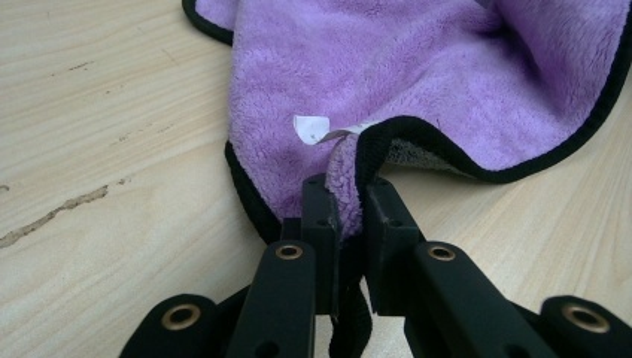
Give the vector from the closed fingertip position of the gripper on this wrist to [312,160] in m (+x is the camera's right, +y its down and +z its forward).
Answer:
(-0.012, -0.017, 0.048)

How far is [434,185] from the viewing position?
179mm

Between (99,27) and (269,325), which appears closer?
(269,325)

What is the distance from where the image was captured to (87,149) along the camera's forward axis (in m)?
0.153

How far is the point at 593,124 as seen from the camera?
0.216 m

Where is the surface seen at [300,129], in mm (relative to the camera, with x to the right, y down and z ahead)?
(-9, -27, 175)

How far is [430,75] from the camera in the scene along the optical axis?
0.734 ft

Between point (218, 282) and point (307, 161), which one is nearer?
point (218, 282)

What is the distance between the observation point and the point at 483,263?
0.519ft

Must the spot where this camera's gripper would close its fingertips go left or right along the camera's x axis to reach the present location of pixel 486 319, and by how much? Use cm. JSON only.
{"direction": "right", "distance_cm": 1.8}

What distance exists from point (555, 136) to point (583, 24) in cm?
7.3

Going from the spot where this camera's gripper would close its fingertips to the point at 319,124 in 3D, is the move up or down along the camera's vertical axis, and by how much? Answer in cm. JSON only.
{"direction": "up", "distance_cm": 3.8}

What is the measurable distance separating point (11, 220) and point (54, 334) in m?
0.052

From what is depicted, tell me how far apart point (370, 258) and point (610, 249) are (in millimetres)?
174

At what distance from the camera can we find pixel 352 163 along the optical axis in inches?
4.03

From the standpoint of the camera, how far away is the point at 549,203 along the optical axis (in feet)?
0.614

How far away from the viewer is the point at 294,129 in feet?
0.570

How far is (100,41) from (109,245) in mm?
134

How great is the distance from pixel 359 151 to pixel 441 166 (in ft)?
0.274

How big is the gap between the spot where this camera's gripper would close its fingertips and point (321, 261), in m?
0.037

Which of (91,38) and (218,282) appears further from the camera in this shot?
(91,38)

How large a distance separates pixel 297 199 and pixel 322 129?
5.4 centimetres

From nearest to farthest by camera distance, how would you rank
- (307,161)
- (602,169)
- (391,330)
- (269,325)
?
(269,325) < (391,330) < (307,161) < (602,169)

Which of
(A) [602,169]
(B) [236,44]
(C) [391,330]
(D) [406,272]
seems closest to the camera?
(D) [406,272]

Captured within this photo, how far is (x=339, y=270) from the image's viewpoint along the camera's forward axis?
89 mm

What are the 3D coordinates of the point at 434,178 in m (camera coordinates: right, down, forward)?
(0.066, -0.001, 0.182)

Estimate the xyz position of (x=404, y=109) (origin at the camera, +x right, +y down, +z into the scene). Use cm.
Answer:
(5.4, -4.2, 19.7)
